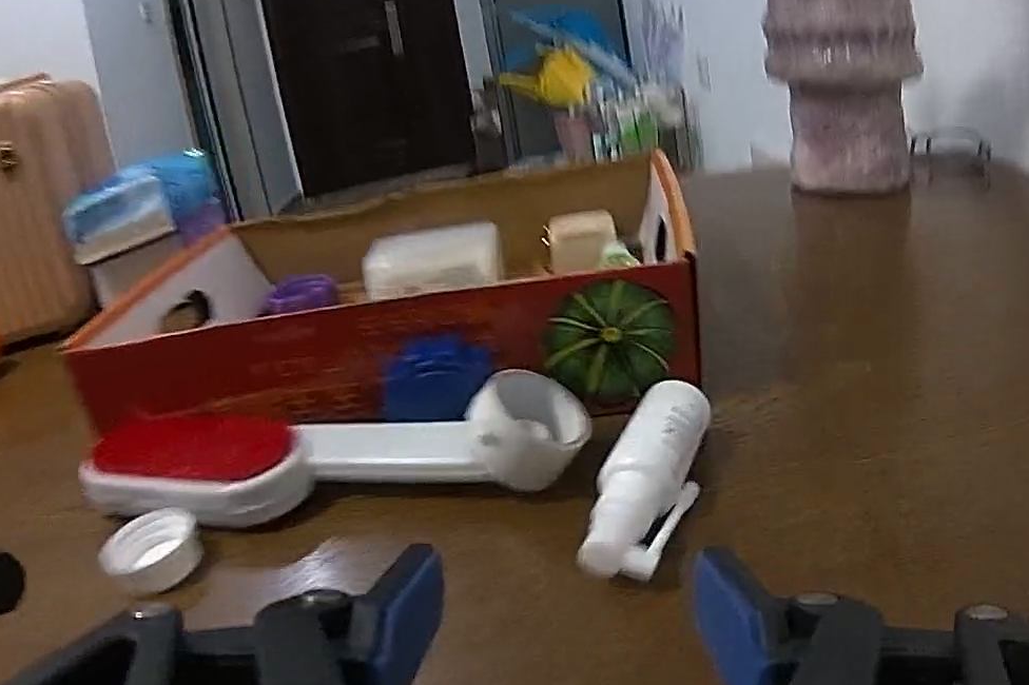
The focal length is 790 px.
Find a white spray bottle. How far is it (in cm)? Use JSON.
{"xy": [646, 471], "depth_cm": 26.5}
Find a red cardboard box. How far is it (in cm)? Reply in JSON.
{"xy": [314, 370], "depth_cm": 34.0}
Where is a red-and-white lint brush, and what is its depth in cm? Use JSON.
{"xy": [196, 463], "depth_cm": 30.9}
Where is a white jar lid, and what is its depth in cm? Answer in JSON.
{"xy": [150, 551], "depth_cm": 27.5}
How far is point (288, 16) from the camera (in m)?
4.179
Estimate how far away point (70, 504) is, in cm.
34.6
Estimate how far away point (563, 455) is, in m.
0.291
